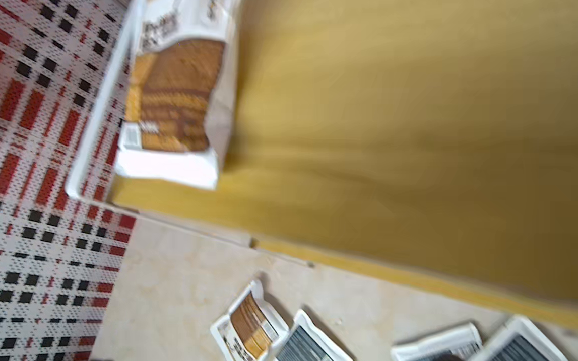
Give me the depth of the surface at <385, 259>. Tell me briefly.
Along the camera's viewing axis, the surface at <385, 259> is 12.1 cm out.

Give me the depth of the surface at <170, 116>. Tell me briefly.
Along the camera's viewing axis, the surface at <170, 116> is 16.5 cm out.

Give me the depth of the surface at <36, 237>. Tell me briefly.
Along the camera's viewing axis, the surface at <36, 237> is 61.3 cm out.

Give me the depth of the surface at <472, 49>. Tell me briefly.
Along the camera's viewing axis, the surface at <472, 49> is 13.4 cm out.

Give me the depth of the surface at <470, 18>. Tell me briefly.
Along the camera's viewing axis, the surface at <470, 18> is 13.8 cm out.

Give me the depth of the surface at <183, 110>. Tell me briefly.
Along the camera's viewing axis, the surface at <183, 110> is 16.2 cm out.

